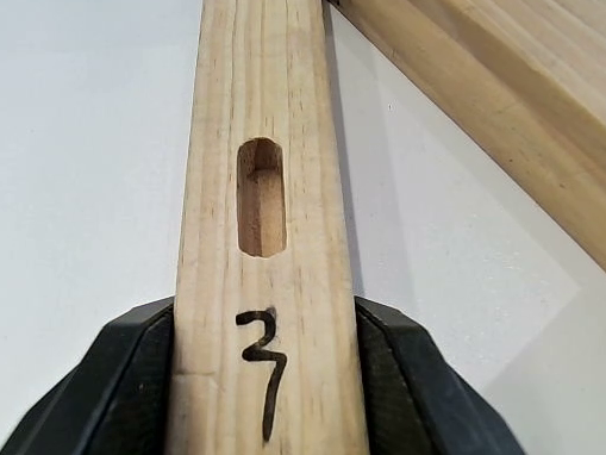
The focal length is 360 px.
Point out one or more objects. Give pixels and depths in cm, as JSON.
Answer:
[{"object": "loose leg", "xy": [263, 203], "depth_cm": 10.8}]

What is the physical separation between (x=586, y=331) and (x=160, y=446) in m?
0.12

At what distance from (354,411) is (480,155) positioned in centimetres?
10.6

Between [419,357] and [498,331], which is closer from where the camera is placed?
[419,357]

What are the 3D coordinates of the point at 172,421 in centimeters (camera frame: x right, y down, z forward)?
(-2.5, 3.8, 6.5)

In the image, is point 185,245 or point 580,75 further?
point 580,75

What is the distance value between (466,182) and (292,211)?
0.234 ft

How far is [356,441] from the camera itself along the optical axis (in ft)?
0.21

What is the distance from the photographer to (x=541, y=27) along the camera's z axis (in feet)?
0.40

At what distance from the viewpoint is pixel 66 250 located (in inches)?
4.03

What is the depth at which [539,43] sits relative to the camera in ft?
0.38

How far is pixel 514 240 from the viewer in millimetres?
122

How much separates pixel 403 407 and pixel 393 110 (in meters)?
0.11

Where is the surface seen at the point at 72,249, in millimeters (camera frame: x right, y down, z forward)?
(-69, 6, 103)

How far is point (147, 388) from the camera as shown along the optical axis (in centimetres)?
6.1

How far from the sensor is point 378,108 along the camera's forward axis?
144 mm

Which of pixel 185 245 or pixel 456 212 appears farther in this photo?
pixel 456 212

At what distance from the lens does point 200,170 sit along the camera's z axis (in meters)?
0.10
